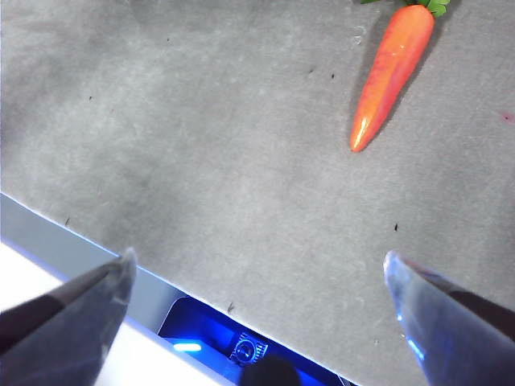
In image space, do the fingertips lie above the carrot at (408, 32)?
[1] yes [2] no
[2] no
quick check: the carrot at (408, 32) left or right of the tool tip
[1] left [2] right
[2] right
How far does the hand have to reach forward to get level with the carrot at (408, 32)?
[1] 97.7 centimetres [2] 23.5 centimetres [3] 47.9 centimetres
[2] 23.5 centimetres
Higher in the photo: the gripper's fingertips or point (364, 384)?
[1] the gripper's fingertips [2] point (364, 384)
[1] the gripper's fingertips
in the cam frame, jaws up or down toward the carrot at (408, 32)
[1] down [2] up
[2] up
